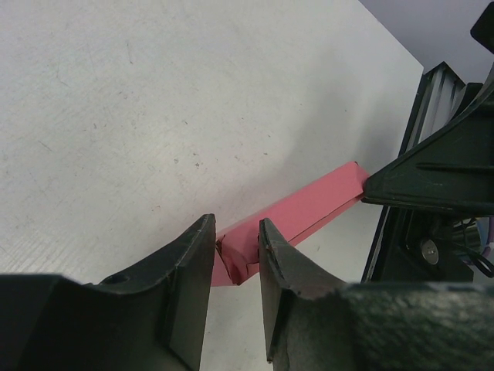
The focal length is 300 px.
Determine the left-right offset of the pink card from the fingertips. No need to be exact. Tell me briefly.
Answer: Should be 4 centimetres to the right.
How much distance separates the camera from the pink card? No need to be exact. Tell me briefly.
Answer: Around 18 centimetres.
